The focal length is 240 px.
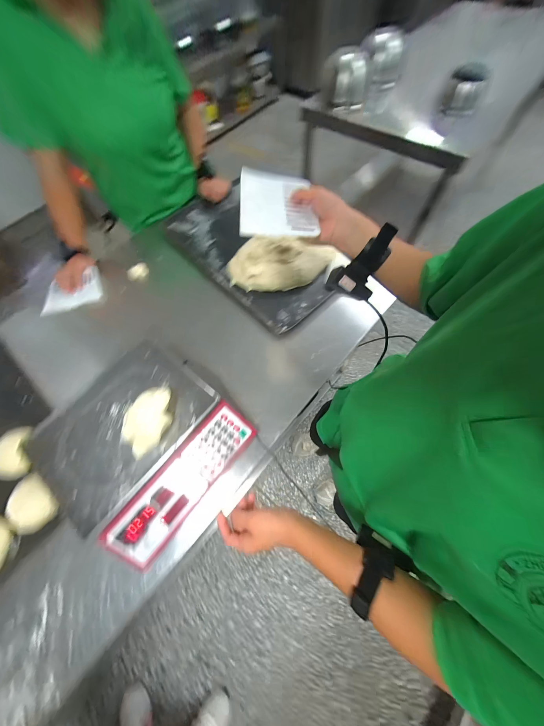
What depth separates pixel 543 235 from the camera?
0.636 feet

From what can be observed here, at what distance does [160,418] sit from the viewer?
40.9 cm

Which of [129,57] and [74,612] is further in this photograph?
[129,57]

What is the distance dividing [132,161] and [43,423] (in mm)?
723

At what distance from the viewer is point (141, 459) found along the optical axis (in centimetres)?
40.8

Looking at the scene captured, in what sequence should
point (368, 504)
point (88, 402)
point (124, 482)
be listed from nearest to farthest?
1. point (368, 504)
2. point (124, 482)
3. point (88, 402)

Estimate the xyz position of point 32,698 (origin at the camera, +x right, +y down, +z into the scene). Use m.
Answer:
(-0.374, 0.523, 0.374)

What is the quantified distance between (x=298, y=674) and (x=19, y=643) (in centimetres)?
102.3

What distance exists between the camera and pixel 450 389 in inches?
8.49

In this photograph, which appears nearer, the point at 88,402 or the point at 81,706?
the point at 88,402

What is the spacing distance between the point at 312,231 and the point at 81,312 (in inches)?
26.83

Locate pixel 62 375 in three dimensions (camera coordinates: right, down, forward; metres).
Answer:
(-0.552, 0.033, 0.631)

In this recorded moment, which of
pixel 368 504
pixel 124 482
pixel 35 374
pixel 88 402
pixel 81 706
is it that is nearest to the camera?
pixel 368 504

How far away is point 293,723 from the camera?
86.1 cm

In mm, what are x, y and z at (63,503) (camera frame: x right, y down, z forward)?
(-344, 231, 396)

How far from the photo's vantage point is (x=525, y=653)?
0.523 feet

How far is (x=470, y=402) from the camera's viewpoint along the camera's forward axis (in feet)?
0.644

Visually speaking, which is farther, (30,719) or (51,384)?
(51,384)

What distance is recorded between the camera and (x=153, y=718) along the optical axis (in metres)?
0.862

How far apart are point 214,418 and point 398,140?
145.5cm

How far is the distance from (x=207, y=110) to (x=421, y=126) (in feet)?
5.767

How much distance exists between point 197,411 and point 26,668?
492 mm

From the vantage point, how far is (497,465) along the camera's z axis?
0.165 metres
